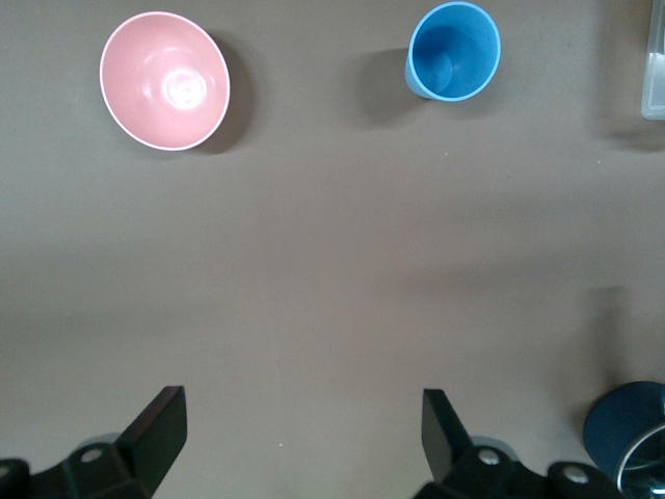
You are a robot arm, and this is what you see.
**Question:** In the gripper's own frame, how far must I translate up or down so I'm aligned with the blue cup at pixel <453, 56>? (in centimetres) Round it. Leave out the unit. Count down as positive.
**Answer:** -24

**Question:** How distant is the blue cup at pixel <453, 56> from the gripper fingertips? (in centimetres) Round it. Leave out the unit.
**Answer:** 42

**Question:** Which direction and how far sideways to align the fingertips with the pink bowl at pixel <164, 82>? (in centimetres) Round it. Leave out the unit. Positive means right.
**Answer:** -18

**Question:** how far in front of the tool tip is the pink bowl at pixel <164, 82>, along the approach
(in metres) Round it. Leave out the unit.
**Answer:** 0.32

